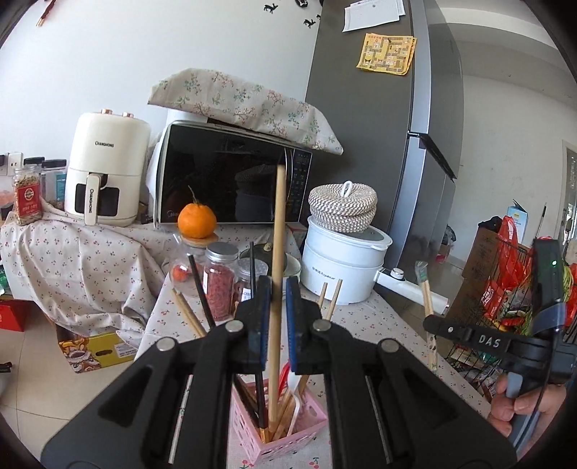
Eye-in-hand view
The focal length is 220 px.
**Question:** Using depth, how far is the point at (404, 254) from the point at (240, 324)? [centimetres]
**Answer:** 70.9 centimetres

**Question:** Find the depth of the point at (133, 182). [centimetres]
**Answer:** 47.9 centimetres

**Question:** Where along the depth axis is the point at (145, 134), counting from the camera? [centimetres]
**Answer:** 47.8 centimetres

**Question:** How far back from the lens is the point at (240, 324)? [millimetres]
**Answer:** 80 millimetres

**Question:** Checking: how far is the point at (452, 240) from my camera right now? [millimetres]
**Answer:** 2043 millimetres

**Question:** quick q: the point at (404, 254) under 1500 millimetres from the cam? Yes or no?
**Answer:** Yes

